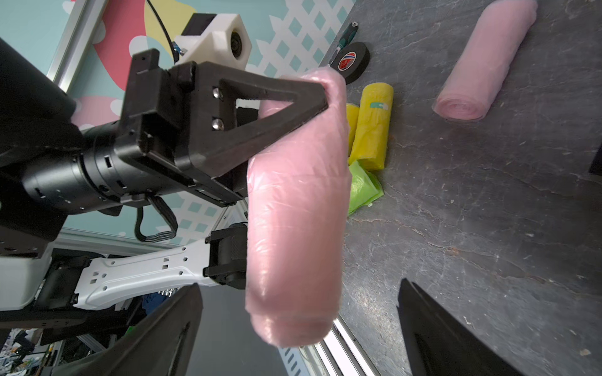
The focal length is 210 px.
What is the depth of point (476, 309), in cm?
22.0
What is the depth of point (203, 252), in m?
0.33
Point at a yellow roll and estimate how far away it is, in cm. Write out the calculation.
Location: (368, 150)
Edges: (357, 124), (388, 128)
Apparent size = sqrt((388 - 357)**2 + (128 - 124)**2) = 31 px
True size ~ 4.9 cm
Depth = focal length * true size / apparent size = 210 * 4.9 / 31 = 33.2 cm
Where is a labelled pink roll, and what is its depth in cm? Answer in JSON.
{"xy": [473, 84], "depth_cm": 25.0}
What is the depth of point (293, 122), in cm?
11.9
